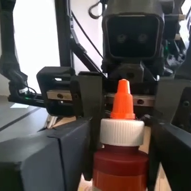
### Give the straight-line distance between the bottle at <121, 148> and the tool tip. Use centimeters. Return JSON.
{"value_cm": 2.0}

